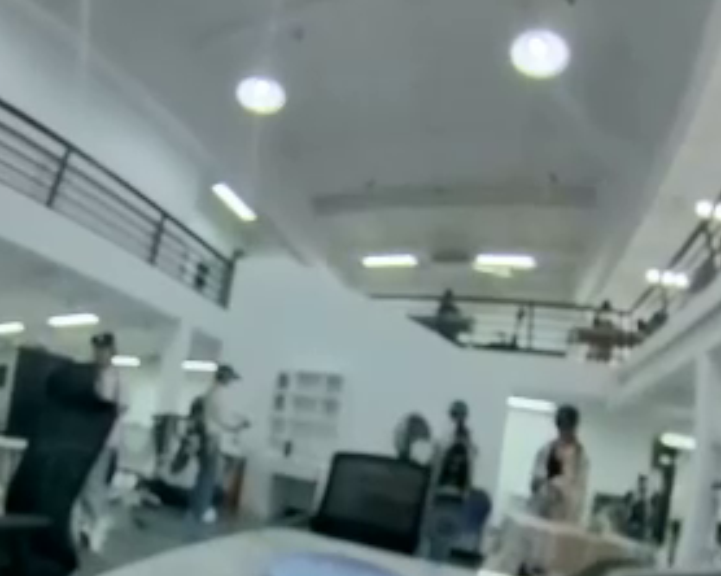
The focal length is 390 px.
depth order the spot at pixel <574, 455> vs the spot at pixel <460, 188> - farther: The spot at pixel <460, 188>.
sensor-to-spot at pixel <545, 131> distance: 580 cm.
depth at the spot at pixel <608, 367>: 543 cm.
